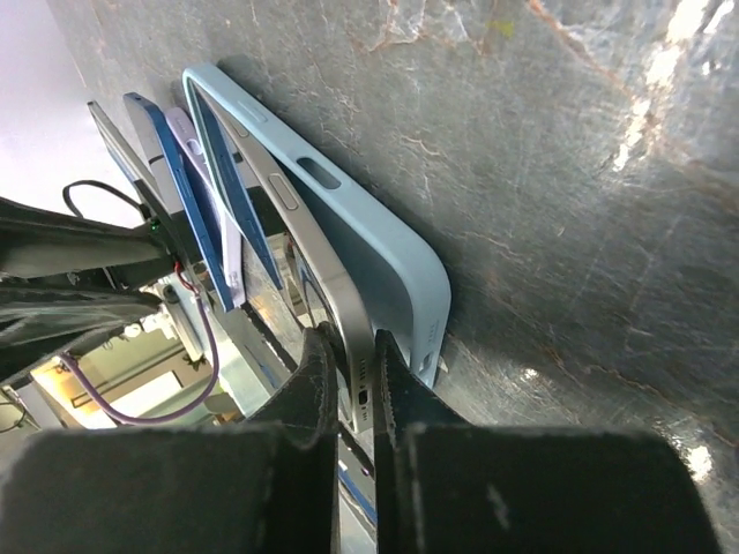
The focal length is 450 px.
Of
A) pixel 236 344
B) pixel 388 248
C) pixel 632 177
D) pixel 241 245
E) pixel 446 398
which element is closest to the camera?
pixel 632 177

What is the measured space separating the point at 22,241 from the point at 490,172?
158 mm

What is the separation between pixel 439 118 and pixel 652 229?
0.047 metres

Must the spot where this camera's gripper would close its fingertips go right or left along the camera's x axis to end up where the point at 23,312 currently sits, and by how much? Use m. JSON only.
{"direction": "left", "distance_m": 0.106}

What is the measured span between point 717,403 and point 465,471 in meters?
0.061

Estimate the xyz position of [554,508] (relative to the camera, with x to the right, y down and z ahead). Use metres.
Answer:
(0.013, 0.016, 0.031)

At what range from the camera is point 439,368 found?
147 mm

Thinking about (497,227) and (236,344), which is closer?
(497,227)

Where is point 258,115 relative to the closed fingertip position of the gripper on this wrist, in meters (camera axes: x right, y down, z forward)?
(-0.035, -0.075, 0.002)

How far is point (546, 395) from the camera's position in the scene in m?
0.108

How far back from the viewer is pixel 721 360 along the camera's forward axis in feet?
0.229

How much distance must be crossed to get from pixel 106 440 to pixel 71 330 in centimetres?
15.5

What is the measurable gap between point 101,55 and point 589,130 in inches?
17.54

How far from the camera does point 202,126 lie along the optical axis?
0.195 meters

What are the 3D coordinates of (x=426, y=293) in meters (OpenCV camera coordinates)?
(0.014, 0.004, 0.110)

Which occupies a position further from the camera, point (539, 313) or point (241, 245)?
point (241, 245)

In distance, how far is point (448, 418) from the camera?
0.081 metres

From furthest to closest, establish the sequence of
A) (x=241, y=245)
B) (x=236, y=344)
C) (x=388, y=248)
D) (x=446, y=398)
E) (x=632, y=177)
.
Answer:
(x=236, y=344) → (x=241, y=245) → (x=388, y=248) → (x=446, y=398) → (x=632, y=177)

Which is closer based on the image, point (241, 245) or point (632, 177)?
point (632, 177)

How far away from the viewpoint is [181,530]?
0.105ft

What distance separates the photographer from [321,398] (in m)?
0.092

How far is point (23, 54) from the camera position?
0.582 meters

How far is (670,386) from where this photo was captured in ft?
0.260

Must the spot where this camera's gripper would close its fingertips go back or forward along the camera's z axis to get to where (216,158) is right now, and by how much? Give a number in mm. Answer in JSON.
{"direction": "forward", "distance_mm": 58}

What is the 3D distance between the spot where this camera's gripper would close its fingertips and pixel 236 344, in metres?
0.362

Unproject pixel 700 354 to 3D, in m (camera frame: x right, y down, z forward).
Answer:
(0.054, 0.012, 0.072)

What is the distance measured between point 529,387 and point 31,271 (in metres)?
0.186
